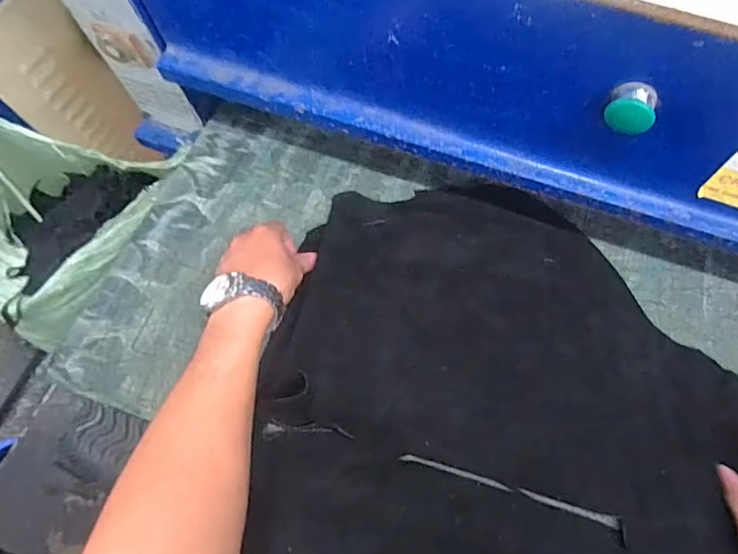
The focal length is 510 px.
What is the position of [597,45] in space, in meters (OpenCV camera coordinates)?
(0.173, -0.175, 0.347)

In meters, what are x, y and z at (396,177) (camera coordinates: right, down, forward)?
(0.038, -0.128, 0.644)

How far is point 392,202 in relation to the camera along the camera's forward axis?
0.63m

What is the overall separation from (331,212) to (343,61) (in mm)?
191

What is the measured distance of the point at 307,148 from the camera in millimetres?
667

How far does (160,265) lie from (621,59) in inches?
20.98

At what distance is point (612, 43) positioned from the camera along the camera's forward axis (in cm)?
34.0

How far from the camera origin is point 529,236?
59.6 cm

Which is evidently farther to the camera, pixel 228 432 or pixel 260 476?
pixel 260 476

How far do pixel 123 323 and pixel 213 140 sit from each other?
0.24m

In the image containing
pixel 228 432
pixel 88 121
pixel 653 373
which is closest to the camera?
pixel 228 432

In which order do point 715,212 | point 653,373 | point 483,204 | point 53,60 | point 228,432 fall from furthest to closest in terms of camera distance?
point 53,60
point 483,204
point 653,373
point 715,212
point 228,432

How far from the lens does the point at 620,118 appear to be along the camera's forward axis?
37.4 centimetres

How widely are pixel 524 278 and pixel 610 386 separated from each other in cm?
15.0

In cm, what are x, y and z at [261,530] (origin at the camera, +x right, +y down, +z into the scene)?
(-9.6, 23.8, 54.1)

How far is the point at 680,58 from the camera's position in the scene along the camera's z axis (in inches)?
12.91

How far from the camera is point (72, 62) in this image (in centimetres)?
121.6

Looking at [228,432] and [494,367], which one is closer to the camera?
[228,432]

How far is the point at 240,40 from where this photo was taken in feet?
1.70

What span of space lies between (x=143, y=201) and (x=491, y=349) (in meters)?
0.53

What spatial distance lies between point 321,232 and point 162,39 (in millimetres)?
270

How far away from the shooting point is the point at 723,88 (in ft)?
1.10

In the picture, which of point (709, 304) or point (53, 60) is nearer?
point (709, 304)
